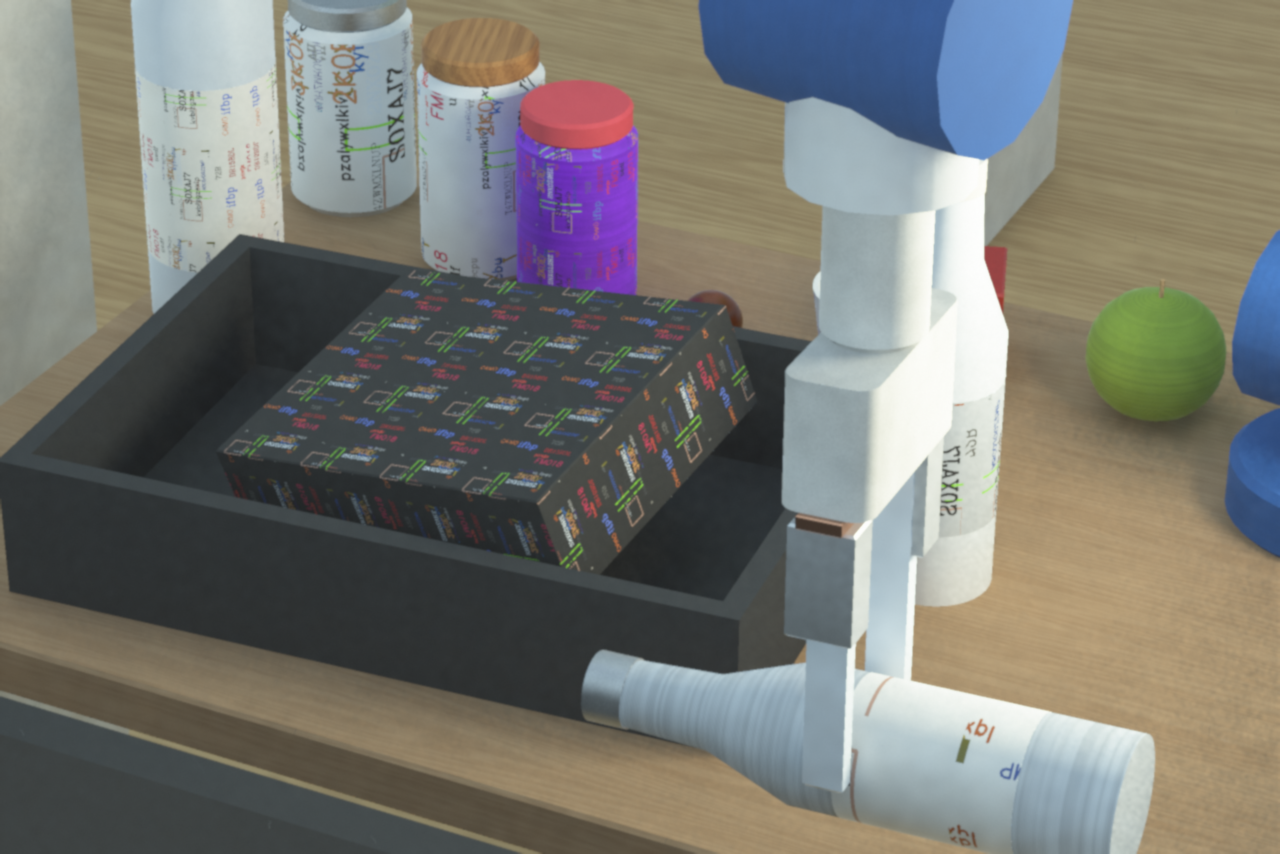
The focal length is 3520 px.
the camera and pixel [170, 847] more than 0.54 m apart?
yes
Tell me: the box @ [500, 416] or pixel [857, 627], which is nearer the camera?
pixel [857, 627]
Find which of pixel [210, 489] and pixel [136, 240] lies farther from the camera.
pixel [136, 240]
